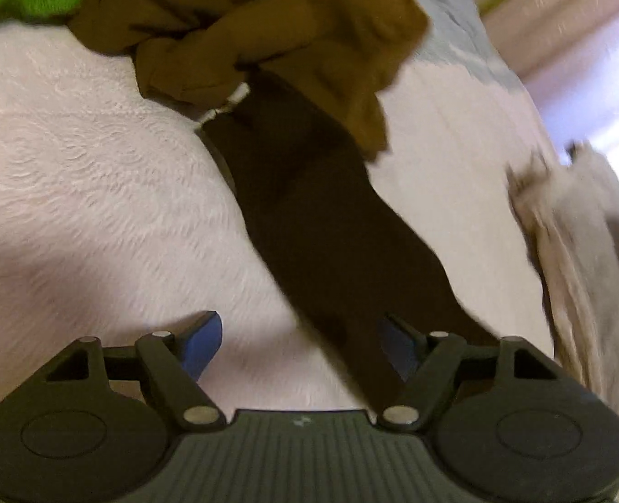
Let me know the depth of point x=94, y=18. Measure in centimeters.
roughly 14cm
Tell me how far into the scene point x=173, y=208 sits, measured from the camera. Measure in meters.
roughly 0.16m
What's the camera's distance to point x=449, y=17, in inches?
roughly 26in
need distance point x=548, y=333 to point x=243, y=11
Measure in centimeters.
roughly 54cm
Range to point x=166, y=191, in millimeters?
roughly 157mm
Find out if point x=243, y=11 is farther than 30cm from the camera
no
